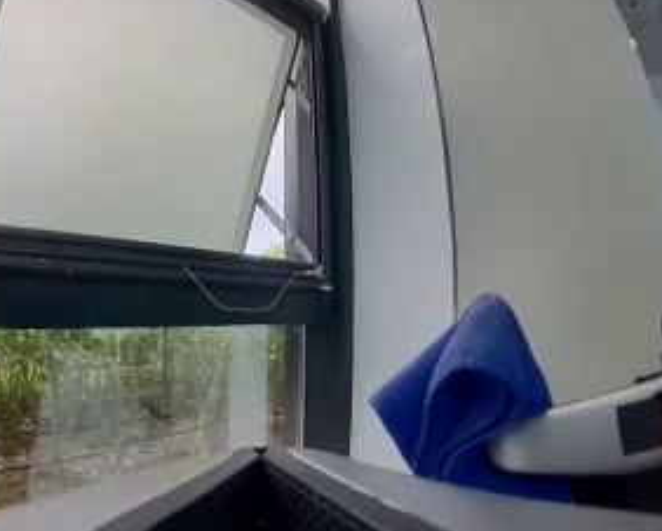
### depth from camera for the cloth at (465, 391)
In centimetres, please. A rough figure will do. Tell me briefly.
Looks like 14 cm.

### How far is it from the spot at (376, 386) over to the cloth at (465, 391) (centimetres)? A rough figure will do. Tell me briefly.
That's roughly 72 cm.

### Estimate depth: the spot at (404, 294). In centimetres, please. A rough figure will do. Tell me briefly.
It's 80 cm away.

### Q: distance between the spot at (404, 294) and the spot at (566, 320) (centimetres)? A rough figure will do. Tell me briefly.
The distance is about 33 cm.

